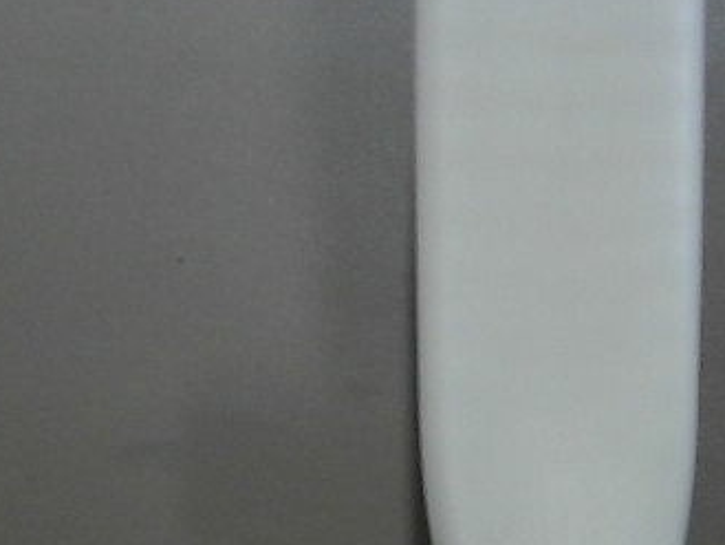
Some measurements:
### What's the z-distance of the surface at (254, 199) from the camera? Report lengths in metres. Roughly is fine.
about 0.23 metres

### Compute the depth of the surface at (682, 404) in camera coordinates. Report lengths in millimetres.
about 131 millimetres

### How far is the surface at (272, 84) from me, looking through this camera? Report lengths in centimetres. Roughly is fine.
about 23 centimetres

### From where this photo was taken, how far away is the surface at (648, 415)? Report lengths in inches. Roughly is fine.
about 5 inches

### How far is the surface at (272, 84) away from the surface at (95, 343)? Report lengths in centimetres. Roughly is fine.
about 7 centimetres

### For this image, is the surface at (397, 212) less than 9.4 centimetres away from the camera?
no

